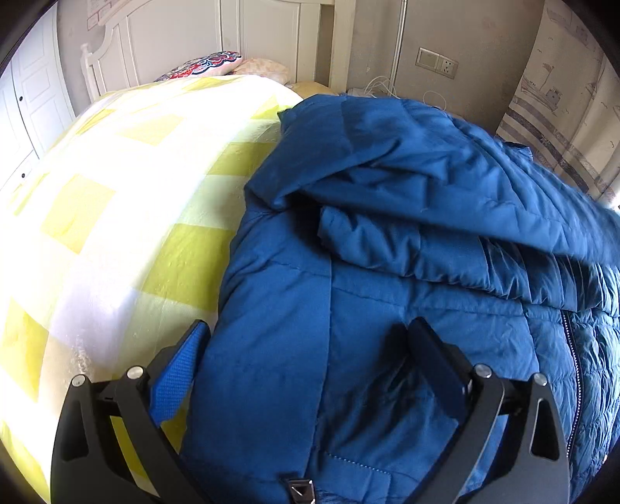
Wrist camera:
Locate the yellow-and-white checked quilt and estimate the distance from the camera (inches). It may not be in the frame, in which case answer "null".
(116, 213), 5.2 in
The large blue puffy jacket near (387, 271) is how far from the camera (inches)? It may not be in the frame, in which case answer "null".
Around 4.5 in.
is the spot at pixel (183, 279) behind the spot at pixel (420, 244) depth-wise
yep
